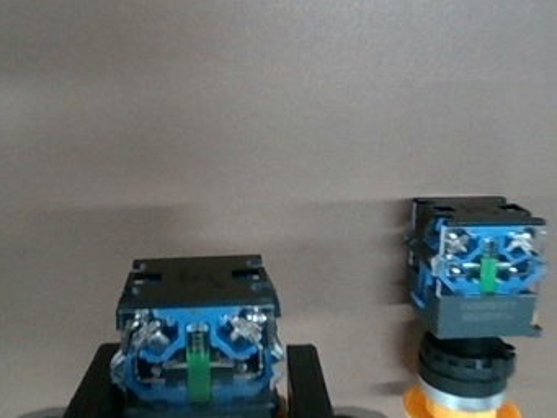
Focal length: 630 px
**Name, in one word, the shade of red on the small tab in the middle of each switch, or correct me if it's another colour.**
Green

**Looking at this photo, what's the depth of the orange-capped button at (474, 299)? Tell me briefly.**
Somewhere near 19.6 centimetres.

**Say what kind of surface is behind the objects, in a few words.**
A plain, smooth grey-brown surface

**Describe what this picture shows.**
Two electrical switch parts with black and blue bodies and green tabs are seen from above, one between dark gripper fingers and the other to the right with a yellow-orange end.

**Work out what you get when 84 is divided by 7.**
84 divided by 7 is 12.

